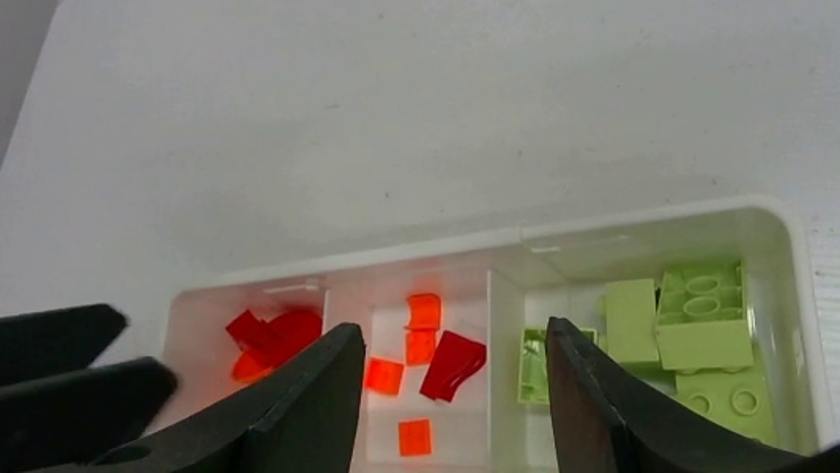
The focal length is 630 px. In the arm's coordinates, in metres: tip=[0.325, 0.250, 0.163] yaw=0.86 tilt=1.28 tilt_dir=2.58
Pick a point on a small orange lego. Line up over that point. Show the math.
Small orange lego: at (415, 431)
Spot straight below the gripper: (614, 402)
Gap right in the image ≈ -0.096 m
Gap up in the image ≈ -0.008 m
Image right, in the arm's axes = (cos(yaw), sin(yaw)) = (cos(0.86), sin(0.86)) = (0.652, 0.758)
Image up, in the arm's axes = (-sin(yaw), cos(yaw)) = (-0.758, 0.652)
Move = gap right · image right + gap up · image up = -0.096 · (0.652, 0.758) + (-0.008) · (-0.758, 0.652) = (-0.057, -0.078) m
Target = tip + move = (0.325, 0.250) + (-0.057, -0.078) = (0.268, 0.172) m
Length of the move = √((-0.057)² + (-0.078)²) = 0.097 m
Lined up before the move (within 0.02 m)? 0.097 ≥ 0.02, so no
